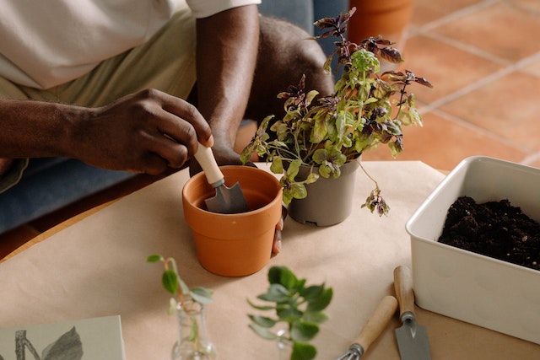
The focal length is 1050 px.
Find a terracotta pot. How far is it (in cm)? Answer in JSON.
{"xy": [237, 229], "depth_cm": 129.4}
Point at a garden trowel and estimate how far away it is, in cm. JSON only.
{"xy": [218, 183], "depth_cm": 132.9}
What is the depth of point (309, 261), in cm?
137.4
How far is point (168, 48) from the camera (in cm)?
191.3
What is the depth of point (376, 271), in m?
1.35
